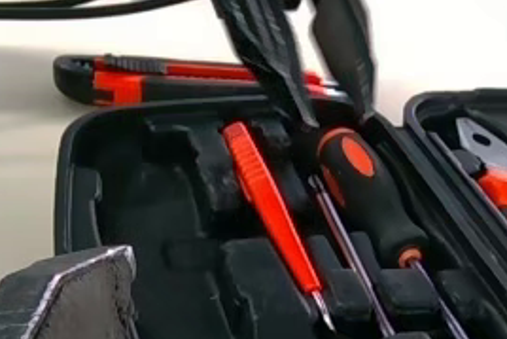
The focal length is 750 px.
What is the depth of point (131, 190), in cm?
29.5
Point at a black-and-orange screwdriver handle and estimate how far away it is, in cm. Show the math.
Position in the image: (364, 188)
Edge pixels: (347, 213), (394, 181)
Span in pixels = sqrt((394 - 347)^2 + (213 - 181)^2) = 57 px
Physical span ≈ 2.3 cm
Distance = focal length * physical span / span in pixels = 750 * 2.3 / 57 = 30.3 cm
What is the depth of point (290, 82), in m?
0.294
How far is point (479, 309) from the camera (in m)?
0.247
